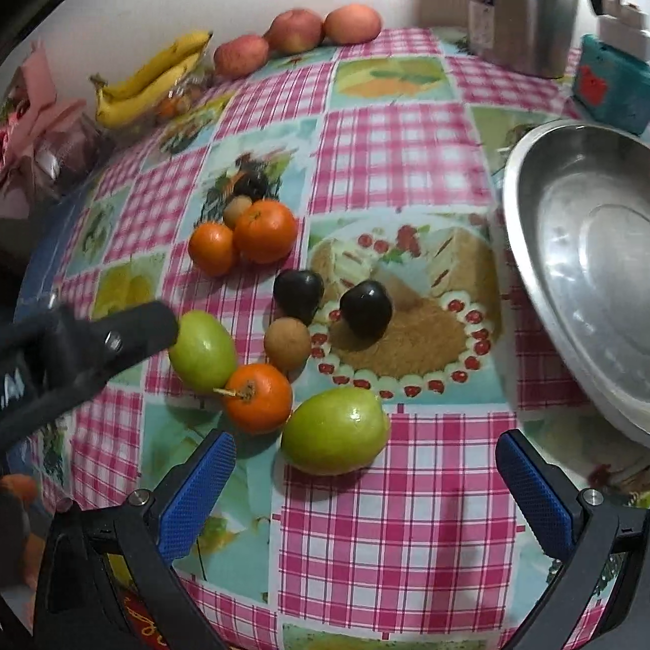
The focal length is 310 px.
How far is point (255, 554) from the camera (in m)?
0.138
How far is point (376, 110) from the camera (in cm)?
20.7
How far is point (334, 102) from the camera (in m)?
0.218
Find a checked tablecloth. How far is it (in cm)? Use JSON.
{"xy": [365, 524], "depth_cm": 13.6}
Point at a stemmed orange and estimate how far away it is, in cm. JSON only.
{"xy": [258, 397], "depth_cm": 13.8}
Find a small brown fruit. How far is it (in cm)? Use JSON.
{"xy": [286, 344], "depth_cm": 14.9}
